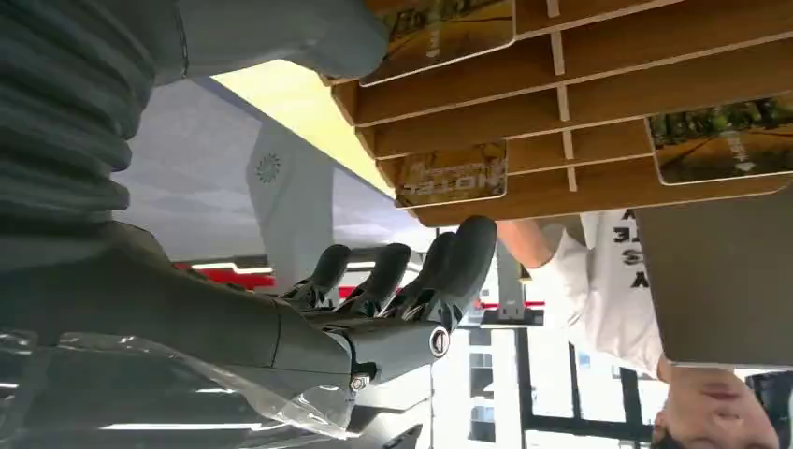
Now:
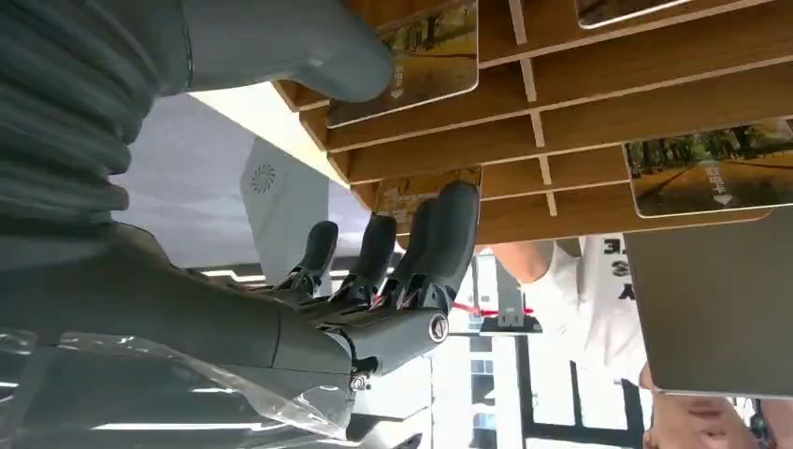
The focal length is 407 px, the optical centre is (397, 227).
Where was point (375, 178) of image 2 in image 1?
[401, 153]
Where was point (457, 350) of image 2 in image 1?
[457, 343]
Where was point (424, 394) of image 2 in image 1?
[424, 386]
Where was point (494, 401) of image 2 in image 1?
[492, 394]
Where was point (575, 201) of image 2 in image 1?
[595, 177]
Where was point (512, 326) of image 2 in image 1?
[513, 319]
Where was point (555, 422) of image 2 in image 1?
[554, 414]
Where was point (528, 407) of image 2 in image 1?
[527, 400]
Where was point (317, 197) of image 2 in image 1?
[321, 188]
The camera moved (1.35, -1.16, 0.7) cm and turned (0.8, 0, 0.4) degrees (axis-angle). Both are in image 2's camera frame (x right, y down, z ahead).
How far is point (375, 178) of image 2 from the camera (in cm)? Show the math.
Same point in image 1: (401, 153)
Lens distortion: small
Without the rotation = (401, 153) rotated by (-0.8, 0, -0.4) degrees = (400, 159)
Disparity in x = 400 - 375 = 25 px
Pixels from centre = 400 - 397 = 3 px
Depth = (focal length · move right - pixels from centre · move ahead) / disparity = (407 · 1.35 - 3 · 0.7) / 25 = (549.45 - 2.1) / 25 = 547.35 / 25 = 21.9 cm
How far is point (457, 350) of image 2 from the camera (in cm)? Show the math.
Same point in image 1: (457, 343)
Lens distortion: small
Without the rotation = (457, 343) rotated by (-0.8, 0, -0.4) degrees = (458, 349)
Disparity in x = 458 - 457 = 1 px, too small to triangulate
Depth by eye ≈ 497.4 cm
